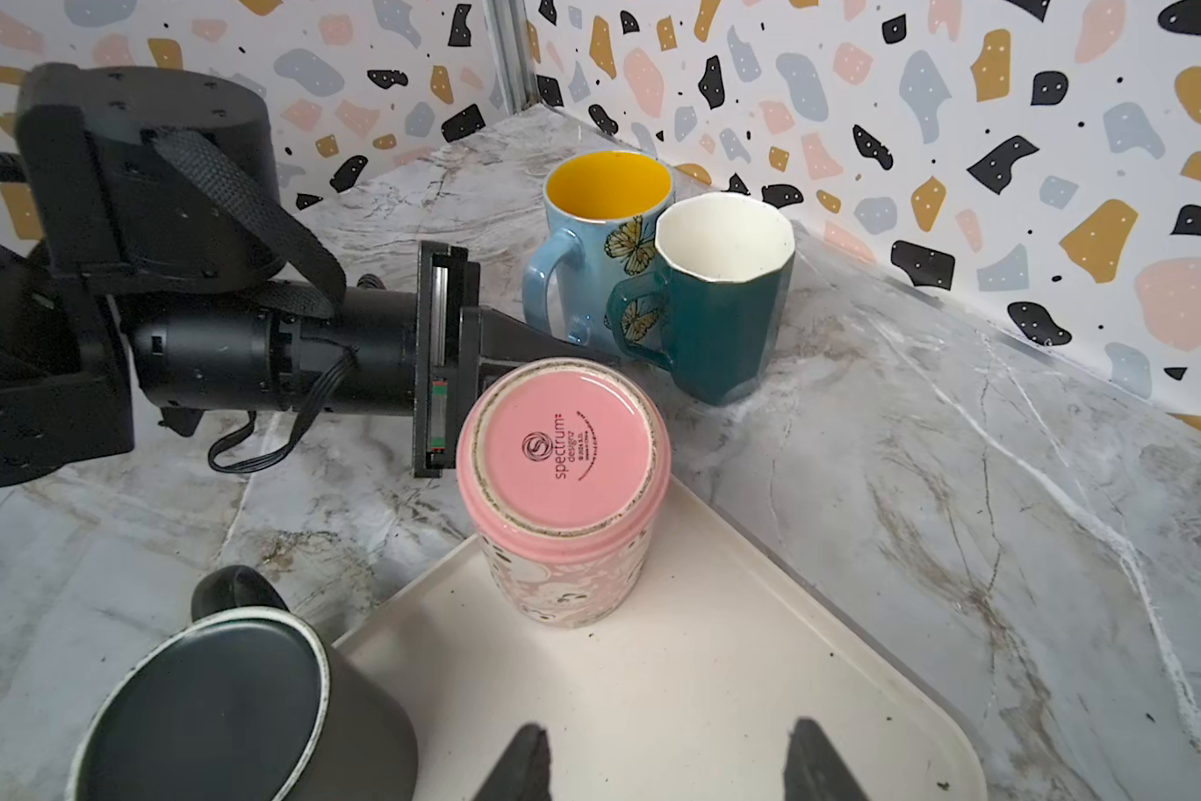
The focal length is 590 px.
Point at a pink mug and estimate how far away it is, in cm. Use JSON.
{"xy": [567, 439], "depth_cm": 24.9}
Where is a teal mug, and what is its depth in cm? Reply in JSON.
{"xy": [695, 315], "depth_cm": 34.9}
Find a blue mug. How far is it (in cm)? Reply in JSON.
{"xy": [607, 191], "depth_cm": 42.1}
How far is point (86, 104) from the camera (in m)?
0.189
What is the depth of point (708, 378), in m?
0.390
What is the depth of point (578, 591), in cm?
27.1
